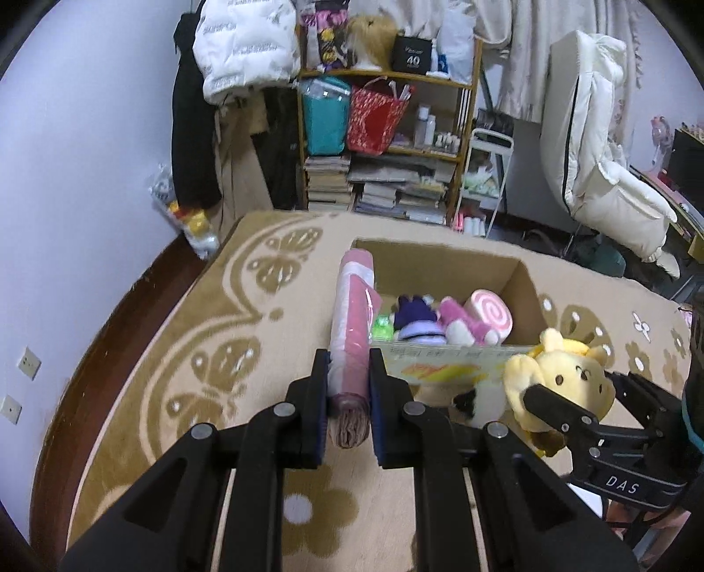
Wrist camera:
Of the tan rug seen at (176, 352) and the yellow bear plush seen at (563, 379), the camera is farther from the tan rug.
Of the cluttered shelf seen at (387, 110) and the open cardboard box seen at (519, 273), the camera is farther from the cluttered shelf.
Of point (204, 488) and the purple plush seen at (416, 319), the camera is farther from the purple plush seen at (416, 319).
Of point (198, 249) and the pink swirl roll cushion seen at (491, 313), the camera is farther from point (198, 249).
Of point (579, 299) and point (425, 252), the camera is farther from point (579, 299).
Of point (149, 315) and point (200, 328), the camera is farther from point (149, 315).
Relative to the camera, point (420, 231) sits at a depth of 22.7 inches.
